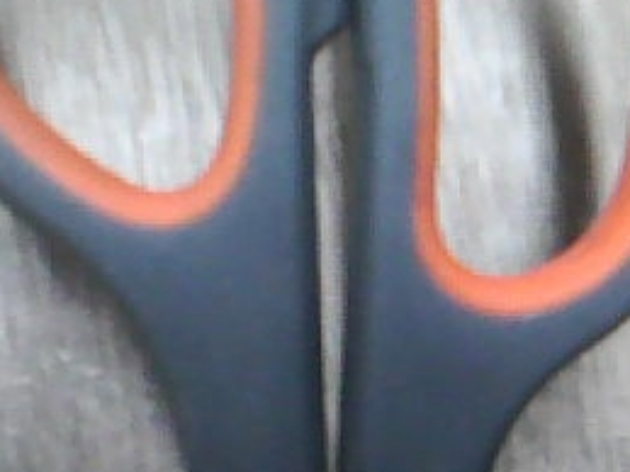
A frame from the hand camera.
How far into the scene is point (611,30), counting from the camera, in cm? About 15.6cm
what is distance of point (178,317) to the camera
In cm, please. About 10.4cm
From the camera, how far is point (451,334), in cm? About 10.5cm
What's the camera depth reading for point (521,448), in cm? About 14.8cm
